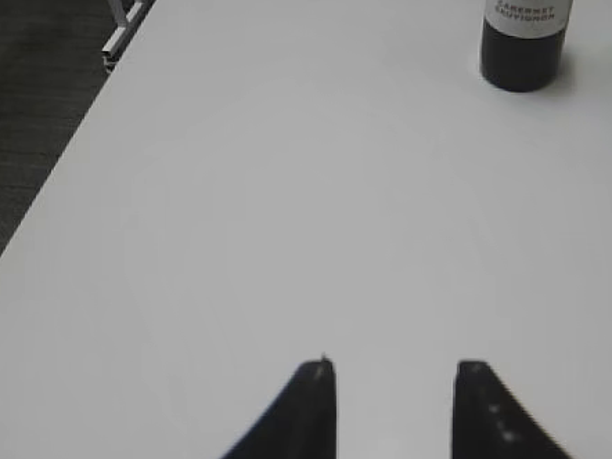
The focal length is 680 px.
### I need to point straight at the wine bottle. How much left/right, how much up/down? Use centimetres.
Right 9.5 cm; up 5.6 cm

